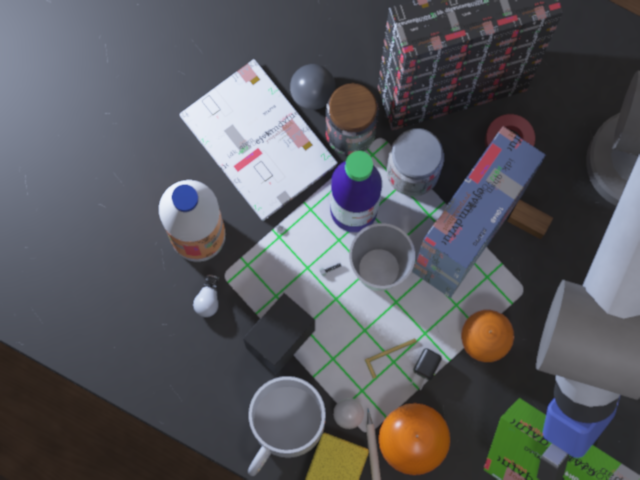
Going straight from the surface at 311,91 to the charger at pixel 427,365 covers 0.4m.
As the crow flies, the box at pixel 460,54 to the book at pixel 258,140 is 0.3m.
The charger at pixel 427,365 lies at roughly 1.9m from the camera.
